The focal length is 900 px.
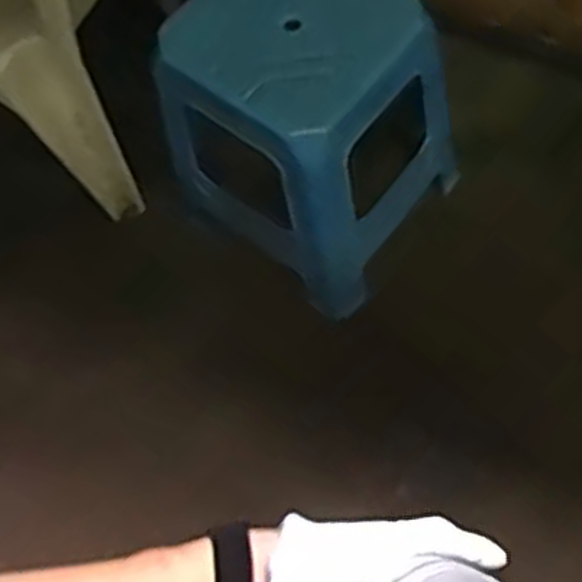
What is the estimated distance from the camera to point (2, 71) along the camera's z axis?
4.091ft

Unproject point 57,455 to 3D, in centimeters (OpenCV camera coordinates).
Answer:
(-33.9, 24.1, 144.5)

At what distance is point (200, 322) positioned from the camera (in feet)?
4.777

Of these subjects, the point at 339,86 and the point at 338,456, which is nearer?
the point at 339,86

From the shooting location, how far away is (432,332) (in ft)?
4.774

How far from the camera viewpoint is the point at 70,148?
1.390 m

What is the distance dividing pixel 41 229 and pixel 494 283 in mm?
730

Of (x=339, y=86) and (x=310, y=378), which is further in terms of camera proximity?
(x=310, y=378)

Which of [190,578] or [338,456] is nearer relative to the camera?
[190,578]

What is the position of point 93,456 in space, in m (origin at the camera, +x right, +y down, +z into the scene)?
(-0.288, 0.245, 1.446)

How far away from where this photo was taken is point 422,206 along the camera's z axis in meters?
1.461

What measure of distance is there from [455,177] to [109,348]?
614mm

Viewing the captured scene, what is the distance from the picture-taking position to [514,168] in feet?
4.722

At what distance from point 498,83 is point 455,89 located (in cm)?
7.5

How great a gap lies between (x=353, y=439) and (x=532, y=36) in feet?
2.364

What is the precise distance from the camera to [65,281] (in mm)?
1491

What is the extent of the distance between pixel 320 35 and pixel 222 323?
51.0cm

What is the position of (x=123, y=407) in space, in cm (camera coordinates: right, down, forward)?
(-24.8, 17.5, 145.8)

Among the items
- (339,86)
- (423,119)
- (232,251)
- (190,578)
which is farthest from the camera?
(232,251)

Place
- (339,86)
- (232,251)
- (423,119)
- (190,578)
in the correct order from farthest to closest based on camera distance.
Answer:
(232,251) → (423,119) → (339,86) → (190,578)

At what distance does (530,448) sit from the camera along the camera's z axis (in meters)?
1.414

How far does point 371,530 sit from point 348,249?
87.6cm

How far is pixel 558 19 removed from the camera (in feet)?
4.575
